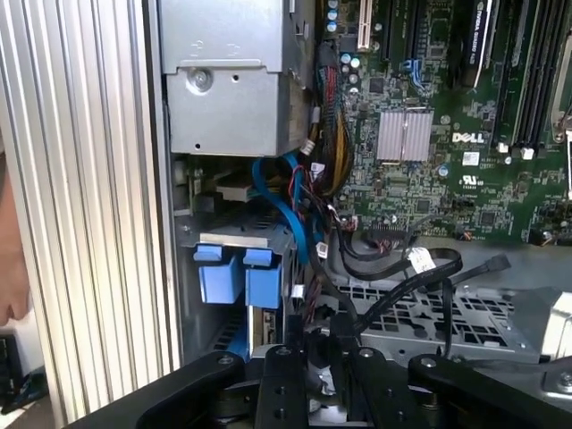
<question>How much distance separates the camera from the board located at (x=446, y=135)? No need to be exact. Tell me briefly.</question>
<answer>Its depth is about 307 mm.</answer>
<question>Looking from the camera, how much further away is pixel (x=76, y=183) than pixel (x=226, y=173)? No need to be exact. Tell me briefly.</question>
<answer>Pixel (x=76, y=183) is 143 mm farther back.</answer>
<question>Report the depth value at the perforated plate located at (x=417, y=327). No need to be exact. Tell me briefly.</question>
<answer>Somewhere near 296 mm.</answer>
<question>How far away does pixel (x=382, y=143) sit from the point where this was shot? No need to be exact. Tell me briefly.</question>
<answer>About 310 mm.</answer>
